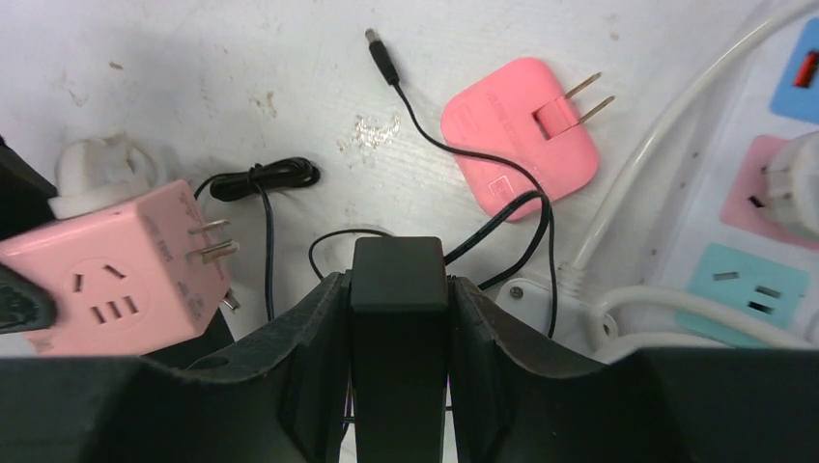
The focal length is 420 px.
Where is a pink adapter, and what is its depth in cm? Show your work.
Location: (127, 265)
Edge pixels: (103, 209), (151, 351)
Apparent size = √((151 − 103)² + (351 − 209)²) = 150 px
Actual size ≈ 5.9 cm
Distance = focal length × actual size / apparent size = 420 × 5.9 / 150 = 16.5 cm
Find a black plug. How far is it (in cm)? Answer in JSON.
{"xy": [380, 52], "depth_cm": 21.7}
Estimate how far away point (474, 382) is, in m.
0.09
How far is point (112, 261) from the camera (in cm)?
15.5
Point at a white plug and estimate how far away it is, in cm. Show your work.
Location: (792, 171)
Edge pixels: (790, 141), (790, 231)
Apparent size = 231 − 141 = 90 px
Actual size ≈ 3.1 cm
Distance = focal length × actual size / apparent size = 420 × 3.1 / 90 = 14.5 cm
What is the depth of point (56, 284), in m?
0.15
